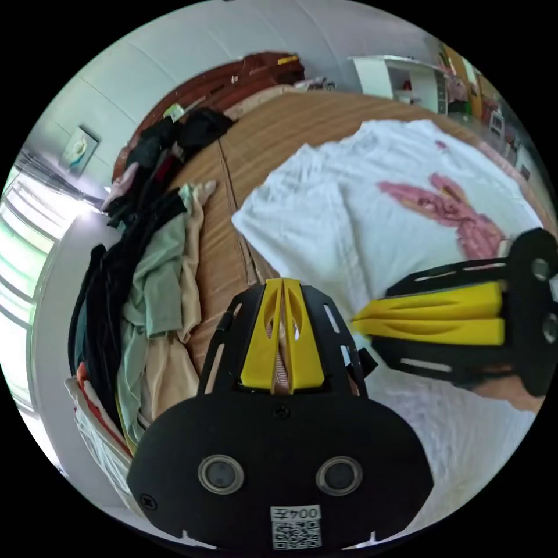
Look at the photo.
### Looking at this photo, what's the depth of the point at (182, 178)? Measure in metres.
0.769 metres

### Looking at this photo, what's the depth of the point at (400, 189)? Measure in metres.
0.213 metres

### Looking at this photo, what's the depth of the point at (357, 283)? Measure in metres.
0.196 metres

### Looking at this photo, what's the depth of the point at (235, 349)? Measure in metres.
0.072 metres

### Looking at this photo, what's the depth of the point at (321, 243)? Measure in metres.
0.230 metres

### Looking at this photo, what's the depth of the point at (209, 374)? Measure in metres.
0.063 metres

